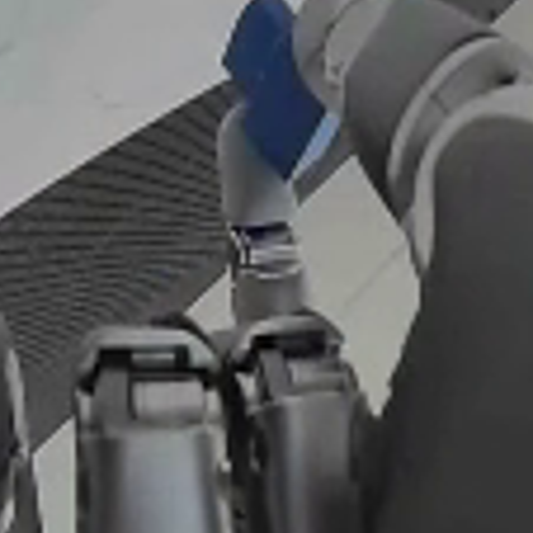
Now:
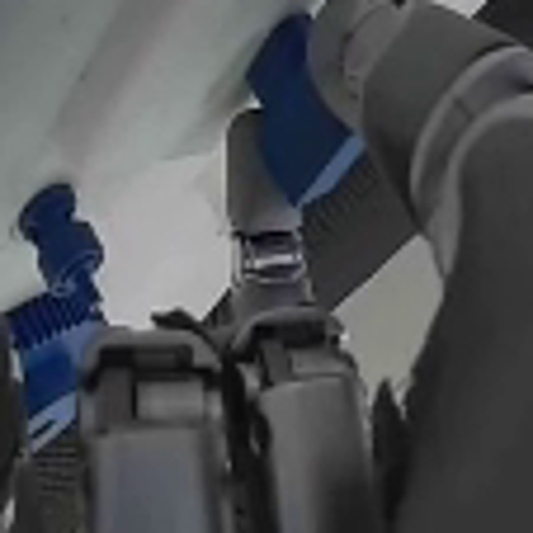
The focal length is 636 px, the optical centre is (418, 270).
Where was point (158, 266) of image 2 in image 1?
out of view
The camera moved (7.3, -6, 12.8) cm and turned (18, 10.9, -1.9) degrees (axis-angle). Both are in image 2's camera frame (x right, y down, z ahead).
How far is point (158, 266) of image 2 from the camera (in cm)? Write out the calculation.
In image 1: out of view, so can't triangulate
Depth ≈ 21.5 cm
